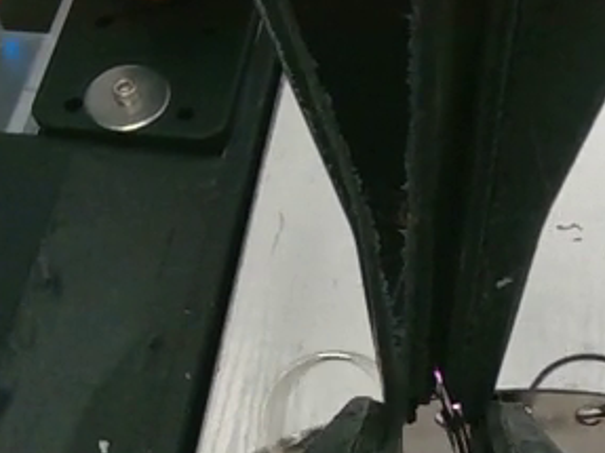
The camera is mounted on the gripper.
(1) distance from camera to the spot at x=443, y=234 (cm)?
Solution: 11.1
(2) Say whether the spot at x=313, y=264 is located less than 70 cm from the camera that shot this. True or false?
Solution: true
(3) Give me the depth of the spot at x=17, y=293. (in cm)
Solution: 31.2
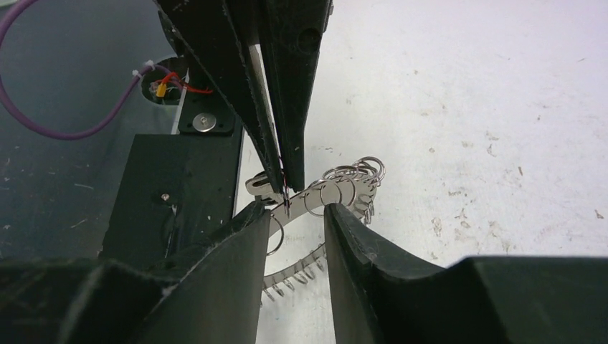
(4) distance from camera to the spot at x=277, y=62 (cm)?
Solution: 10.9
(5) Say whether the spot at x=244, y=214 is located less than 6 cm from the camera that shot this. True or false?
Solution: false
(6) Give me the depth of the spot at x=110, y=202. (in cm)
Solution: 35.1
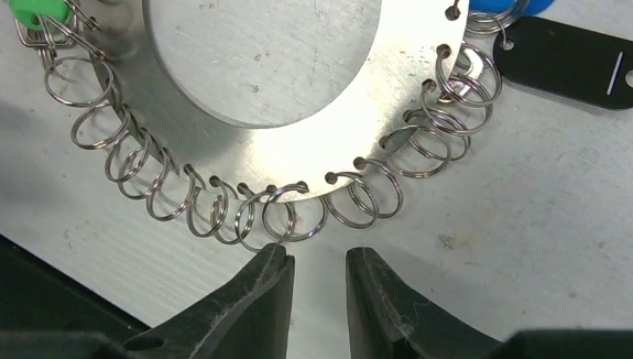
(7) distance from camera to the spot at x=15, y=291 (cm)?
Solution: 21.6
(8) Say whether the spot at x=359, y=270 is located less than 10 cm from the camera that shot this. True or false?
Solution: false
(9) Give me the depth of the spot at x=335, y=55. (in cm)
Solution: 16.7
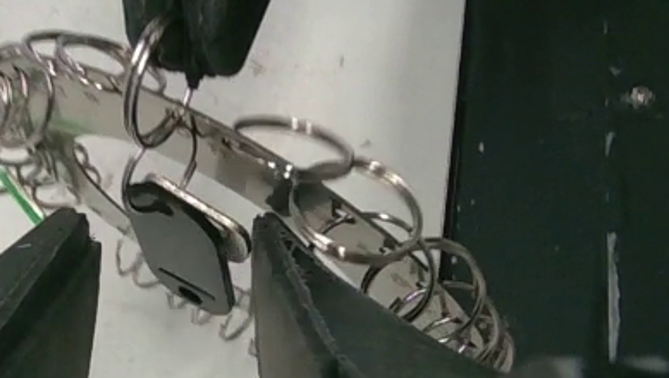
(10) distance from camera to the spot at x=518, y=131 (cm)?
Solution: 36.1
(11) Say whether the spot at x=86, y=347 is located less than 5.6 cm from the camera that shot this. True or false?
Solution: false
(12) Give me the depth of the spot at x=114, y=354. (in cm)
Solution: 31.1
